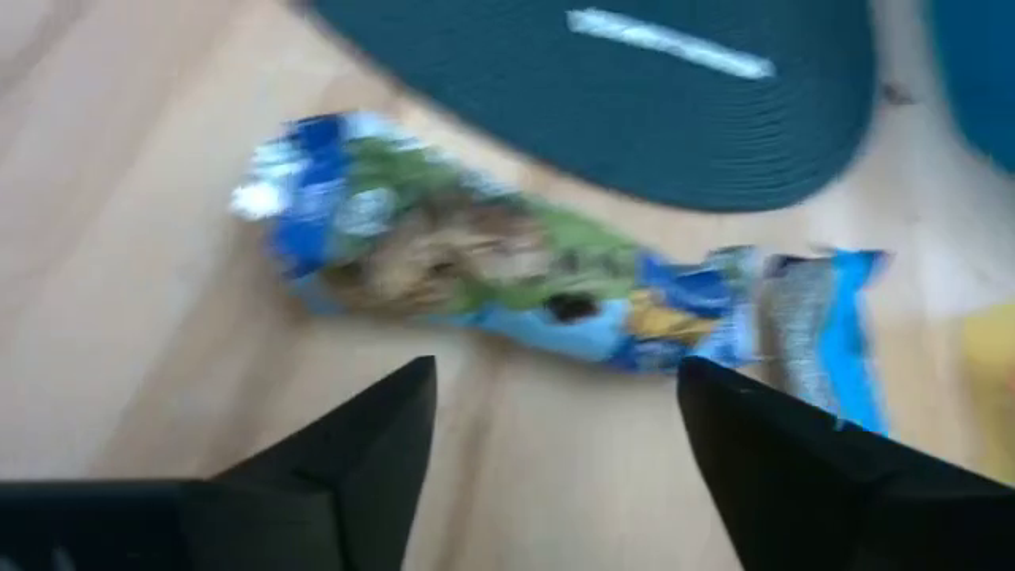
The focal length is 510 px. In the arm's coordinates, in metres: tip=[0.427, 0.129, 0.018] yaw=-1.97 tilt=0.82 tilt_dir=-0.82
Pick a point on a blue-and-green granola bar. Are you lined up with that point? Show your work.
Blue-and-green granola bar: pixel (508, 284)
Spot straight below the gripper: (528, 387)
Offset right in the picture ≈ -0.018 m
Offset up in the picture ≈ 0.013 m
Picture right, in the arm's axes = (cos(yaw), sin(yaw)) = (cos(-1.97), sin(-1.97)) = (-0.389, -0.921)
Picture up, in the arm's axes = (-sin(yaw), cos(yaw)) = (0.921, -0.389)
Move = offset right * picture right + offset up * picture up = -0.018 * (-0.389, -0.921) + 0.013 * (0.921, -0.389) = (0.019, 0.012) m
New position = tip + move = (0.427, 0.129) + (0.019, 0.012) = (0.446, 0.141) m
Distance to move = sqrt(0.019^2 + 0.012^2) = 0.022 m
Lined up (within 0.02 m)? 0.022 >= 0.02, so no
